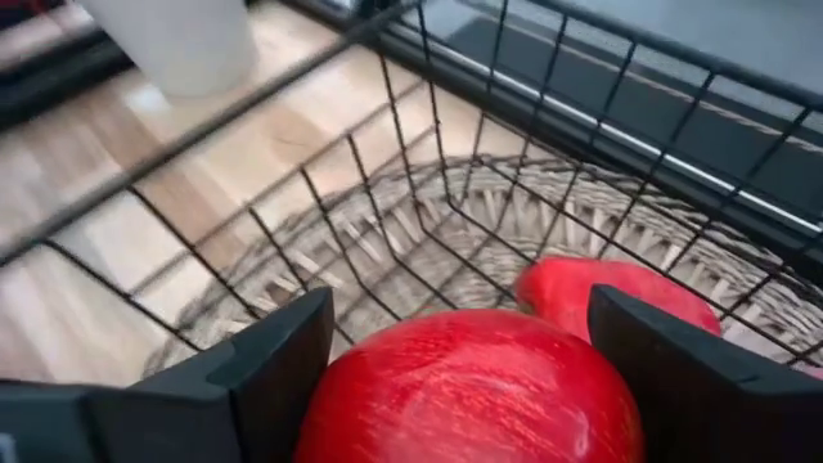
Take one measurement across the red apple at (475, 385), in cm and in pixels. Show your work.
Actual span ≈ 5.7 cm
Edge pixels: (319, 385), (625, 385)
Span in pixels = 625 − 319 = 306 px
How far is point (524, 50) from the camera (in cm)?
35.3
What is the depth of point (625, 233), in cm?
24.6
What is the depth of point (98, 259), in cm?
27.9
